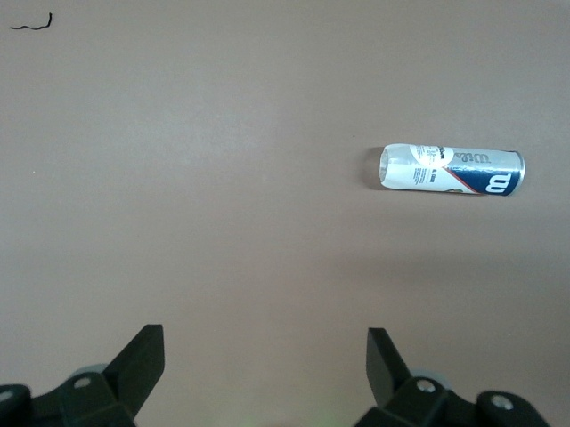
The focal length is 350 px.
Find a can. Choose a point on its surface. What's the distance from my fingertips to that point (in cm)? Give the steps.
Where the fingertips would meet: at (266, 347), depth ≈ 16.4 cm
Can: at (426, 168), depth ≈ 54.3 cm
Forward = object depth - fingertip depth = 54.3 - 16.4 = 37.9 cm
Right of the fingertips ≈ 22.9 cm
Down from the fingertips ≈ -13.9 cm
Total distance = sqrt(forward^2 + right^2 + down^2) = sqrt(37.9^2 + 22.9^2 + (-13.9)^2) = 46.4 cm
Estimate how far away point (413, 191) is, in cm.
62.2
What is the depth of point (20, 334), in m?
0.700
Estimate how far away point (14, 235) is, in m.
0.671
